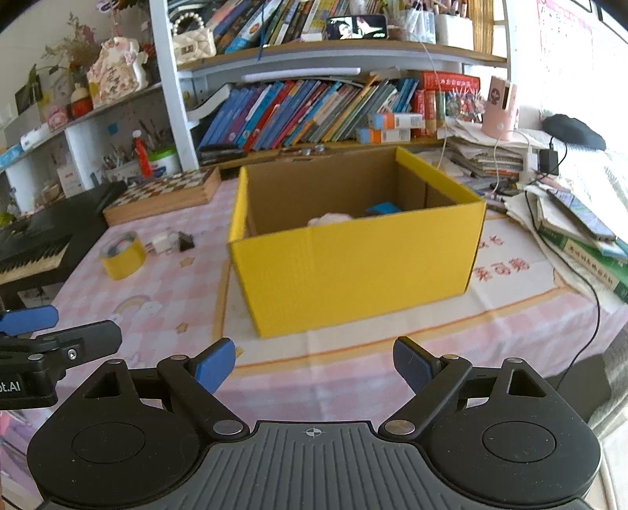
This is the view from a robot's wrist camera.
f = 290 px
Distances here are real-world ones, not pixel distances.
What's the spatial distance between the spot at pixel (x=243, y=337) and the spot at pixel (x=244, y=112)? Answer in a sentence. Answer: The 3D distance between the spot at pixel (x=243, y=337) and the spot at pixel (x=244, y=112) comes to 63.8 centimeters.
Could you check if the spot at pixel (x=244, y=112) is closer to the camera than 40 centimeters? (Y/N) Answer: N
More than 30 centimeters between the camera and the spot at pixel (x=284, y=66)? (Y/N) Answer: Y
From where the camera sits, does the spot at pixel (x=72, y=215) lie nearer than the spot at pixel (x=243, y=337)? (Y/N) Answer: N
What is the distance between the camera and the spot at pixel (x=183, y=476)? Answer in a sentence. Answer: The camera is separated from the spot at pixel (x=183, y=476) by 3.7 centimeters.
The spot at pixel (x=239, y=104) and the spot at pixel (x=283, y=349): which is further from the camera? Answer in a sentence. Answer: When the spot at pixel (x=239, y=104) and the spot at pixel (x=283, y=349) are compared by camera distance, the farther is the spot at pixel (x=239, y=104).
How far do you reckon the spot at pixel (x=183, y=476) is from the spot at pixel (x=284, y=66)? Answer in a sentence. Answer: The spot at pixel (x=183, y=476) and the spot at pixel (x=284, y=66) are 90.8 centimeters apart.
